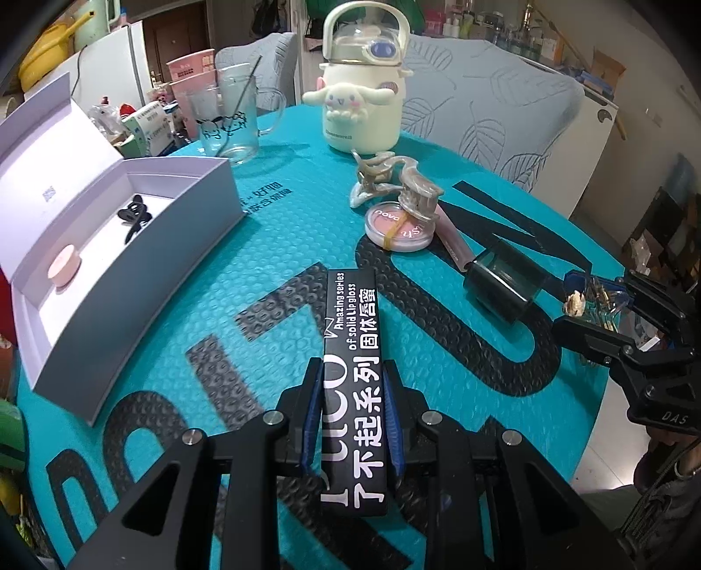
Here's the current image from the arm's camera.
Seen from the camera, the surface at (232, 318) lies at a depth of 16 cm.
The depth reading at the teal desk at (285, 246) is 20 cm.
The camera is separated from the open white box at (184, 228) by 16 cm.
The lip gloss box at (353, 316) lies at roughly 12 cm from the camera.
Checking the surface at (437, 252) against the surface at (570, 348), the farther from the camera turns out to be the surface at (437, 252).
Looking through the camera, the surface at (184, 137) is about 42 cm away.
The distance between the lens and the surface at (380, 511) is 7 cm.
